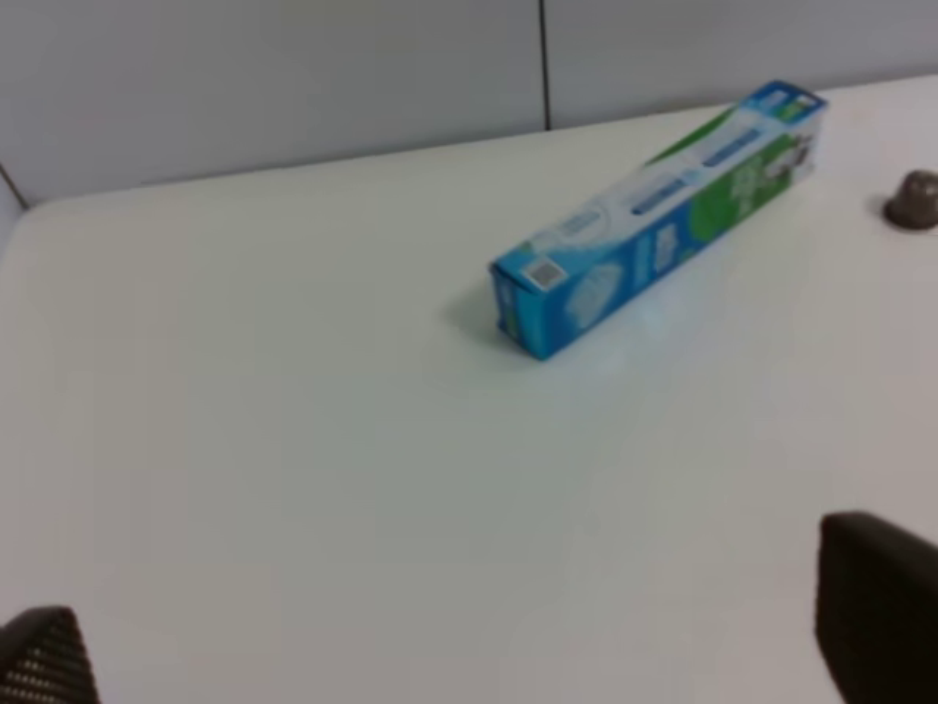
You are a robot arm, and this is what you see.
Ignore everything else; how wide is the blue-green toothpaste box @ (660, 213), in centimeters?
~6.5 centimeters
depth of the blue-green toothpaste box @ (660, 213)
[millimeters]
~510 millimeters
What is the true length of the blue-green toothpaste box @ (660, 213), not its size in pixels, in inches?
~9.7 inches
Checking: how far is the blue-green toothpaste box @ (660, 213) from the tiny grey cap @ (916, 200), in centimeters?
~16.9 centimeters
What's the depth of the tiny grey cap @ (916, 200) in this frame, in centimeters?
~54.8 centimeters
